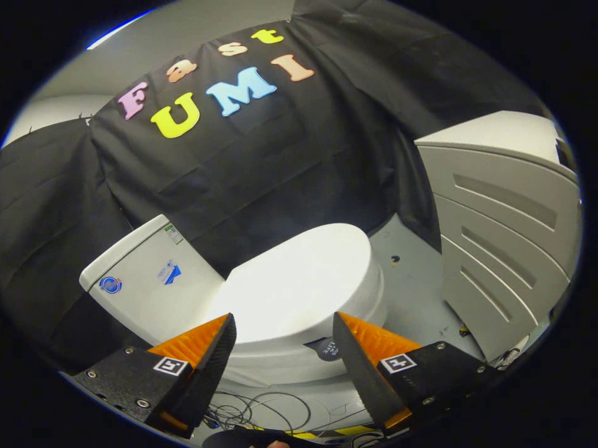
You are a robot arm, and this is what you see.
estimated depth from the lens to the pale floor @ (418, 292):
621 mm
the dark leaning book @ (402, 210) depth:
Not in the image
